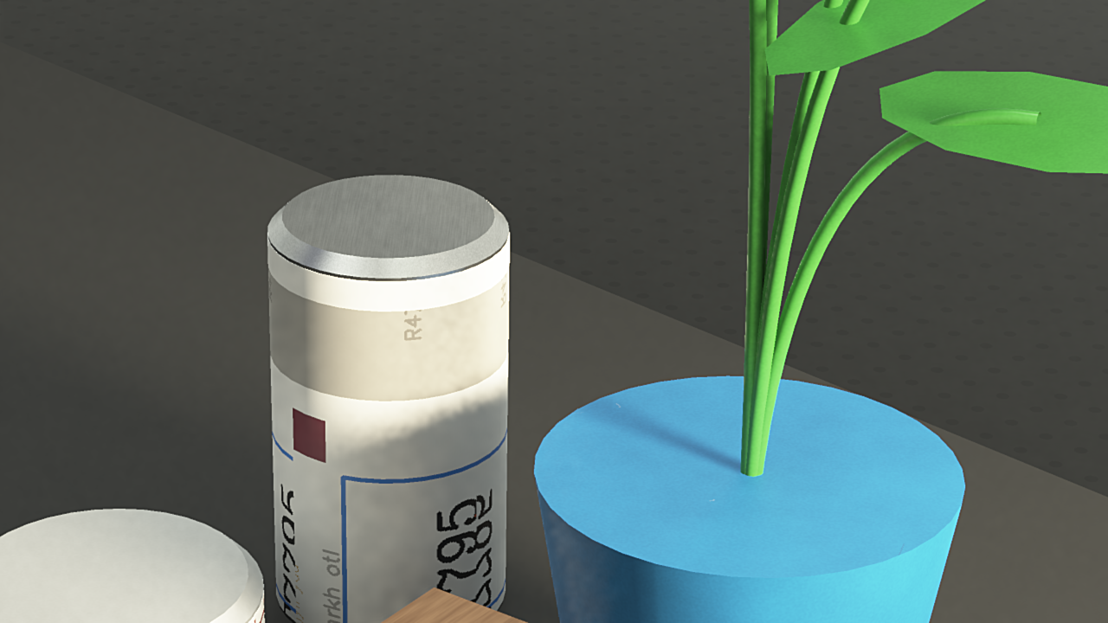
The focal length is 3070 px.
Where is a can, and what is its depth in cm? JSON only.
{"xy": [388, 396], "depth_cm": 82.3}
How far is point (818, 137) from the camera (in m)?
3.553
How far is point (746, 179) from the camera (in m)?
3.432
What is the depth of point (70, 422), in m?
0.989
